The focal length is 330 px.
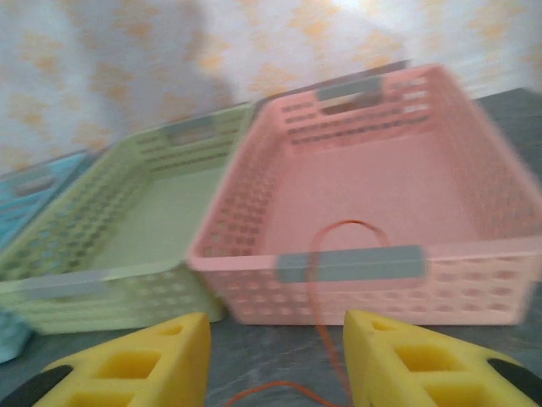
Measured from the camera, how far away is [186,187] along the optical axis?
0.470 m

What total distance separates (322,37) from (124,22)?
25.1 centimetres

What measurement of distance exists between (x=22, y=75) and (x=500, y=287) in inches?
23.10

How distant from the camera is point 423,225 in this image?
0.949ft

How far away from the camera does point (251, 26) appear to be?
0.413m

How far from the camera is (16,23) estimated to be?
0.416m

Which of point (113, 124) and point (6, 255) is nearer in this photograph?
point (6, 255)

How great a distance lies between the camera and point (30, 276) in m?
0.323

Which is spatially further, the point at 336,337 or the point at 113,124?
the point at 113,124

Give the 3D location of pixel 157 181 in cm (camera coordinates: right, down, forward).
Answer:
(-18.1, -2.9, 50.9)

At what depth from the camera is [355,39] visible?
419 mm

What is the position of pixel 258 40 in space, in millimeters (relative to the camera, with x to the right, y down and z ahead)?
(-20, -205, 422)

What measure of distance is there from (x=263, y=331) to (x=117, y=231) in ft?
0.895

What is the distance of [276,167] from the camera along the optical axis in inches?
16.30

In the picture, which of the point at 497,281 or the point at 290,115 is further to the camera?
the point at 290,115

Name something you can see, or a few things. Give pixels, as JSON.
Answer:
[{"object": "orange-red cable", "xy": [315, 280]}]

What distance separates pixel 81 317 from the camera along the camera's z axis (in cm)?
28.4

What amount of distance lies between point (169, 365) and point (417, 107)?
41.0 centimetres
